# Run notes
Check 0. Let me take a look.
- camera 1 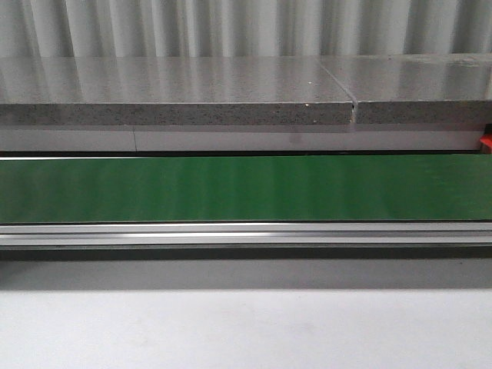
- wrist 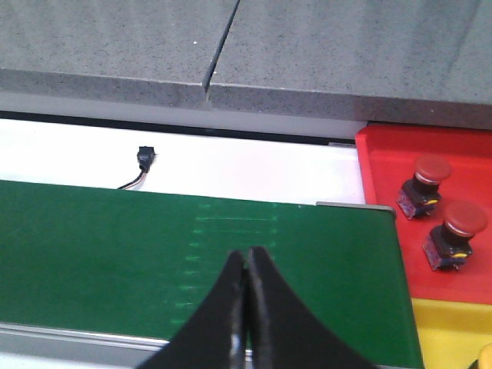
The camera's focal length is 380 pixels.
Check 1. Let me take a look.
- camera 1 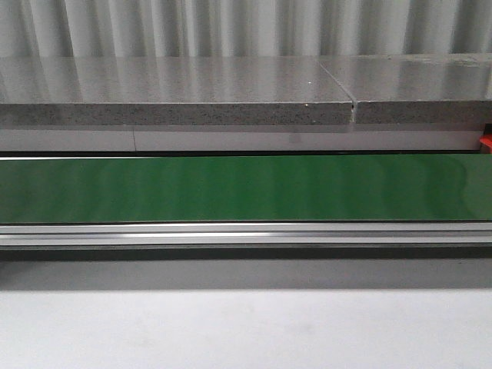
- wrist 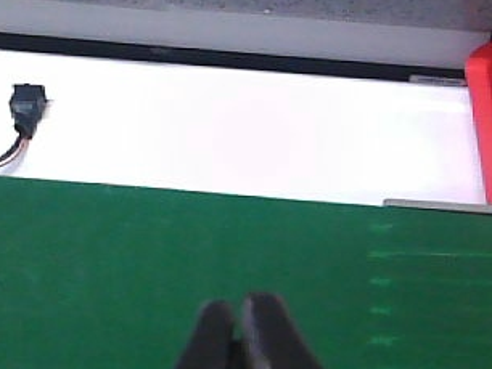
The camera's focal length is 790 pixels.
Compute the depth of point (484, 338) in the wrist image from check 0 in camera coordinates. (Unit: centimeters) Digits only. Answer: 35.7
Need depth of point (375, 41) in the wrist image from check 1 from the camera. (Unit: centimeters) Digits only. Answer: 53.7
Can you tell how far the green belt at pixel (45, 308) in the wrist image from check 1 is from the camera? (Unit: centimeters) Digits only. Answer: 34.8
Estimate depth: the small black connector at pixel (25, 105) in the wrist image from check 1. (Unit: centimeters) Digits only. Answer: 50.9
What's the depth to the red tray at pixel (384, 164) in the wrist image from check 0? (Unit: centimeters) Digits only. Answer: 52.3
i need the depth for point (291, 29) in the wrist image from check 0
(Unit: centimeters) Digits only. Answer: 59.9
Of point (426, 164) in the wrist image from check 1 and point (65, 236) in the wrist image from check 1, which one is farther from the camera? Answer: point (426, 164) in the wrist image from check 1
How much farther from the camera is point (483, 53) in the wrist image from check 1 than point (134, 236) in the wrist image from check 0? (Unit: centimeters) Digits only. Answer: 16.3
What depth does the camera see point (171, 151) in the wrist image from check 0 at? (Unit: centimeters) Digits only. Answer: 54.3
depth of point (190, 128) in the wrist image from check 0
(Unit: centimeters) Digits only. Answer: 57.2
